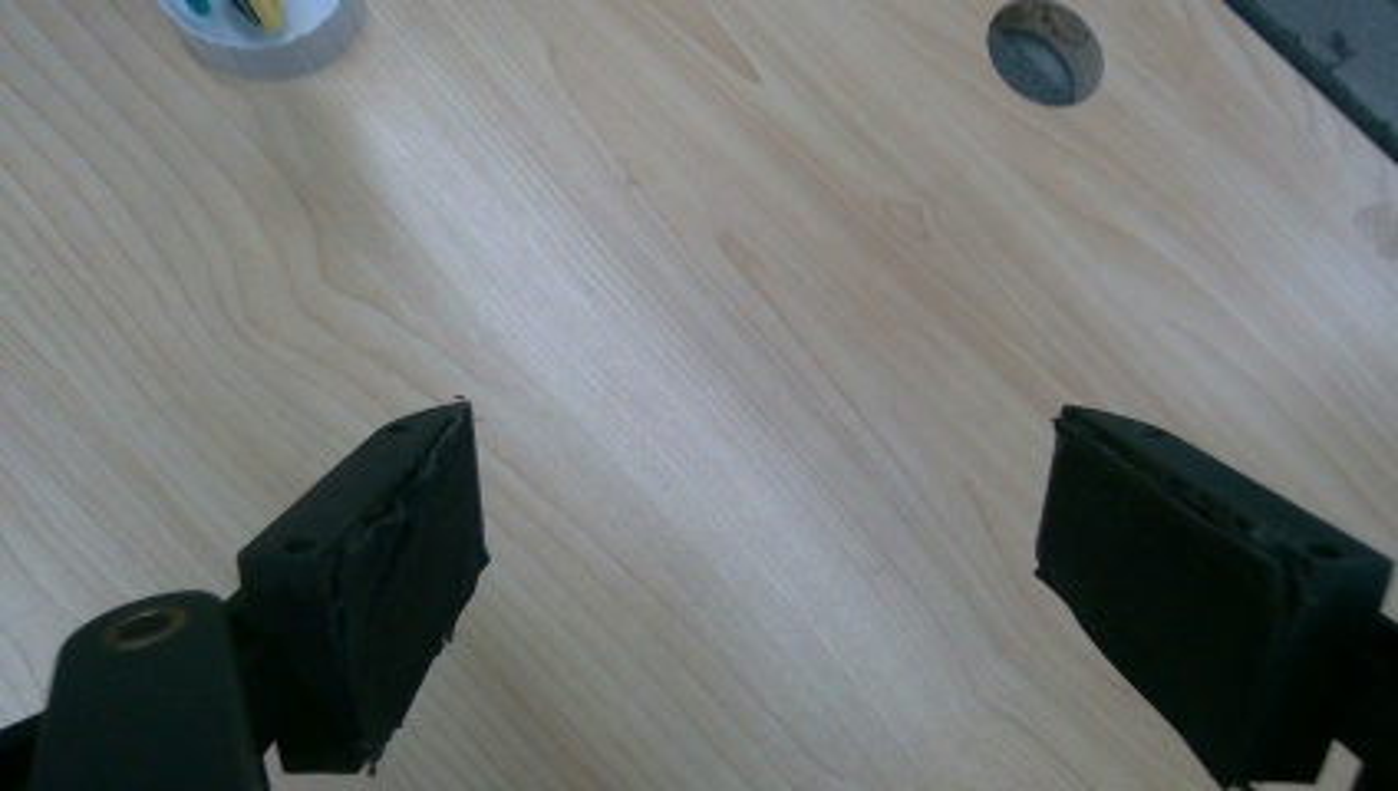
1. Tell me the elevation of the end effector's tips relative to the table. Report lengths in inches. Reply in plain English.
The drop is 4.5 in.
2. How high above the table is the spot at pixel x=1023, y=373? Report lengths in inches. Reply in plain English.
It's 0.0 in up.
